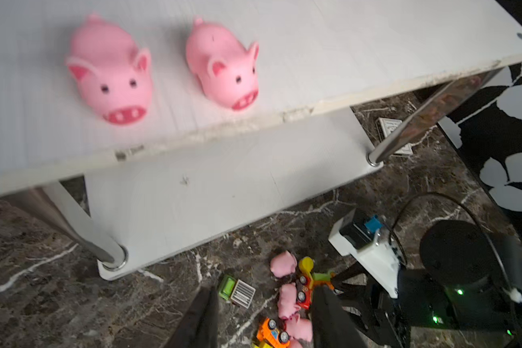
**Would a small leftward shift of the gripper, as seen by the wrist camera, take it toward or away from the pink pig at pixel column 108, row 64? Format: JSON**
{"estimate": "toward"}

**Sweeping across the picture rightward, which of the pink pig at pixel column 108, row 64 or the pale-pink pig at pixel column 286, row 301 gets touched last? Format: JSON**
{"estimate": "the pale-pink pig"}

